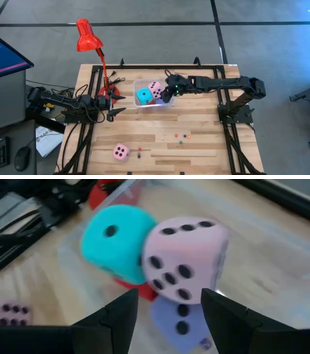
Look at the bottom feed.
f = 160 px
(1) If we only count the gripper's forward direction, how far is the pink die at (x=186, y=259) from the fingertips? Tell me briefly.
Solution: 44 mm from the fingertips.
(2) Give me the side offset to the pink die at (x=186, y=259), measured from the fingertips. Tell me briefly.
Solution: Close to 19 mm right.
